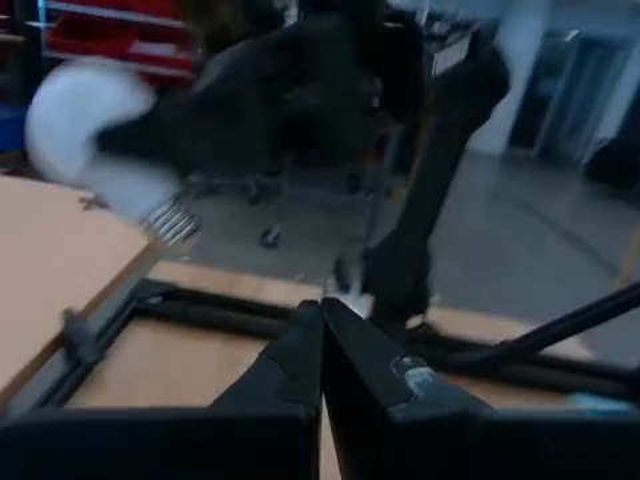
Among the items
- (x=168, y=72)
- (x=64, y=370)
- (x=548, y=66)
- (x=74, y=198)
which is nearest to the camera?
(x=64, y=370)

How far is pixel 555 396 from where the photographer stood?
0.619 metres

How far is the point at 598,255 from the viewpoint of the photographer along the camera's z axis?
366.7 centimetres

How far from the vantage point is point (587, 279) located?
3.155 meters

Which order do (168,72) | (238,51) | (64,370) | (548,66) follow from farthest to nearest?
(548,66) > (168,72) > (64,370) > (238,51)

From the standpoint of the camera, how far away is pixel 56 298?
0.597 meters

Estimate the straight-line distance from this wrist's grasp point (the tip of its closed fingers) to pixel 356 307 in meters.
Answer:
0.588

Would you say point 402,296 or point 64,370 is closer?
point 64,370

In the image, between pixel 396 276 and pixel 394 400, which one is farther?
pixel 396 276

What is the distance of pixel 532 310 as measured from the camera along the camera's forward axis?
8.579ft

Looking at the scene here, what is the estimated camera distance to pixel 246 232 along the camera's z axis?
2.942 meters

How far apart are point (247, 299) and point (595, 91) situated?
6.090m

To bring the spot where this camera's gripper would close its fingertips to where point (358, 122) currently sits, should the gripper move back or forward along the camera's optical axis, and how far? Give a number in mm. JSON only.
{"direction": "forward", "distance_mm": 85}

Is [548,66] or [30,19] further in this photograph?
[548,66]

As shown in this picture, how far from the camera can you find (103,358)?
0.498 meters

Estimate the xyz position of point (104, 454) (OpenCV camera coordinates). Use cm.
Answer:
(-1.8, 1.8, 3.4)

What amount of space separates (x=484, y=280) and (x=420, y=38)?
276.7 cm

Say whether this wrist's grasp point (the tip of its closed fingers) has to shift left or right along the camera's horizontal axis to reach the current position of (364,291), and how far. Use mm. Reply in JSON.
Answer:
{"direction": "right", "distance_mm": 60}

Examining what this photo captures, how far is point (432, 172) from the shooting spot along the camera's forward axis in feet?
1.780

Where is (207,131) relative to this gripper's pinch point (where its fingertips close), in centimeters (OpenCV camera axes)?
(-5.2, -7.0, 8.6)

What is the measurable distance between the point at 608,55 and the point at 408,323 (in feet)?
19.683

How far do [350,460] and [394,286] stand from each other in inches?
19.63

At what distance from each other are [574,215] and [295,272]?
3513mm

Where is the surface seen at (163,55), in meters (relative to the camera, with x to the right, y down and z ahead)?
(-1.136, -1.337, 3.031)

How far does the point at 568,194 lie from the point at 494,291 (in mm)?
3394

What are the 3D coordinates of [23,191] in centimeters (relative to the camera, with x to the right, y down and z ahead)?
(-68.5, -11.3, 93.3)

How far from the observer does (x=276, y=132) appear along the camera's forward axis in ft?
0.660
